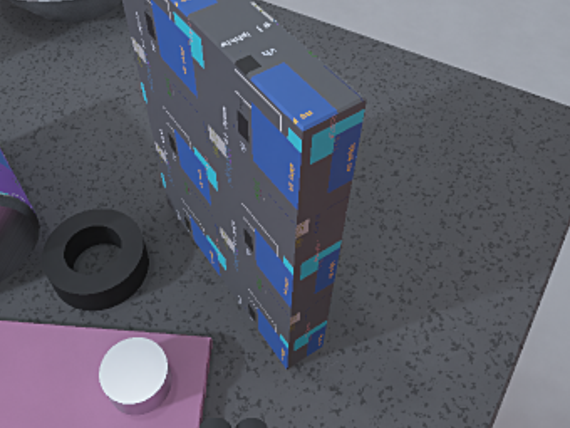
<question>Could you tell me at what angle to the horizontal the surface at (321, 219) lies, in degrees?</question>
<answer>around 90°</answer>
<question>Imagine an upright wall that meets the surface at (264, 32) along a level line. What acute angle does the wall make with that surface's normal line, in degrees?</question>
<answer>around 0°</answer>
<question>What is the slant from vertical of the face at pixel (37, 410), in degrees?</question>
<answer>around 90°</answer>
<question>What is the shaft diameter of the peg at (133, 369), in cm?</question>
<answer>around 3 cm</answer>
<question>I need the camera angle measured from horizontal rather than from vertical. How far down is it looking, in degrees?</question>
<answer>around 54°</answer>
